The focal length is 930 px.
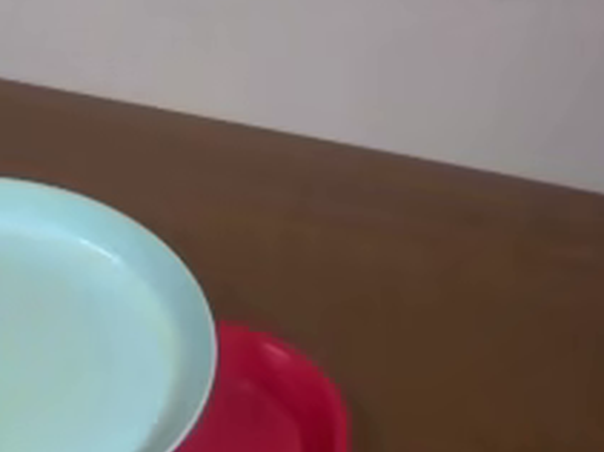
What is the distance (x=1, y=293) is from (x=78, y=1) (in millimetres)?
286

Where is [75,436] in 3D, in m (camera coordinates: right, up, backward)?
(-0.080, -0.076, -0.327)

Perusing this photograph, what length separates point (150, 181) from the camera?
53.7 centimetres

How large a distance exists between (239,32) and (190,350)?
29.9 cm

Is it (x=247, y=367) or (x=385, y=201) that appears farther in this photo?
(x=385, y=201)

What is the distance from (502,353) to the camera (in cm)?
46.3

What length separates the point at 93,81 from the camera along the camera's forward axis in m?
0.624

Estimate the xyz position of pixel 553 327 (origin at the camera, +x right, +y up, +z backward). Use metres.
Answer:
(0.116, -0.049, -0.495)

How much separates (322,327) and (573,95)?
0.267 metres

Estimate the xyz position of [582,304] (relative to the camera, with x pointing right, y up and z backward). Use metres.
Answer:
(0.135, -0.039, -0.519)

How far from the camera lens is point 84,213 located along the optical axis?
400 mm

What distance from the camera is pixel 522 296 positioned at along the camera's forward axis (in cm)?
51.4

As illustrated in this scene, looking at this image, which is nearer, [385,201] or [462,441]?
[462,441]

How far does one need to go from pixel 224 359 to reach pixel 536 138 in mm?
324

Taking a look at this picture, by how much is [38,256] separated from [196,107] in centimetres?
26.1

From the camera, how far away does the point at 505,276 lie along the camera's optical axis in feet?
1.736

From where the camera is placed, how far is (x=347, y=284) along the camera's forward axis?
1.594 ft

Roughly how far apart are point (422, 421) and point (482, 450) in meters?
0.024

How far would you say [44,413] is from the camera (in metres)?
0.333

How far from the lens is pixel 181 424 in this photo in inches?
12.84

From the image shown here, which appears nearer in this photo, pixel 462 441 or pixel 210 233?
pixel 462 441
